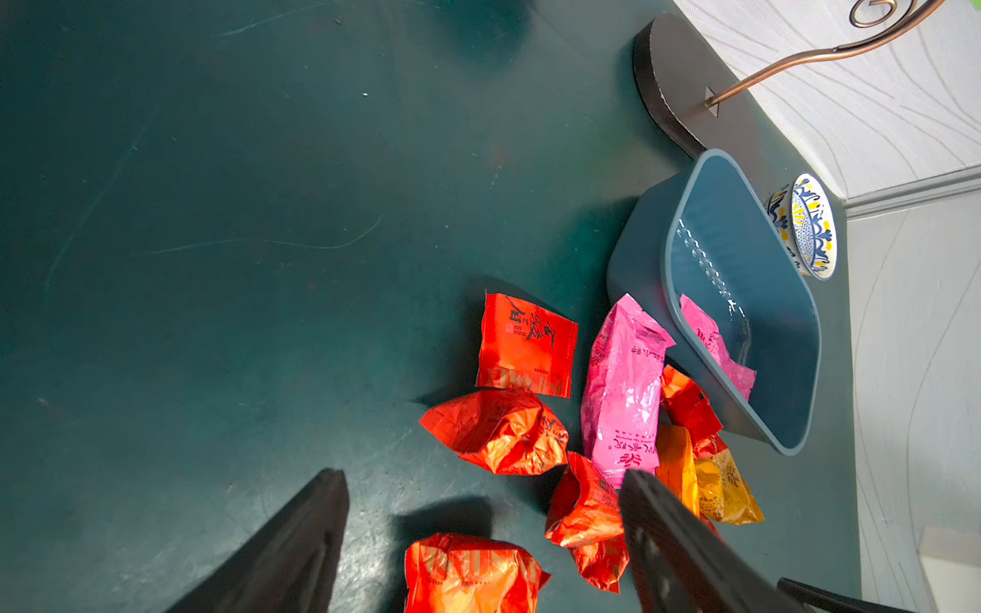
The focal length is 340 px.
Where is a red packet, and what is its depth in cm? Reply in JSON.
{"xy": [529, 337], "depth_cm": 22.4}
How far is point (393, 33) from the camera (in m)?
0.22
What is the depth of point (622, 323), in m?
0.23
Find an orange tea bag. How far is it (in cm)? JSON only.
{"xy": [502, 430], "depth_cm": 17.9}
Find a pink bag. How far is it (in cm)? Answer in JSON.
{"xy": [621, 399], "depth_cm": 22.7}
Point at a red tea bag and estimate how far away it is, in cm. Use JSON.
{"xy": [584, 520], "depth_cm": 20.0}
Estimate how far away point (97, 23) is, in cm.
15.0
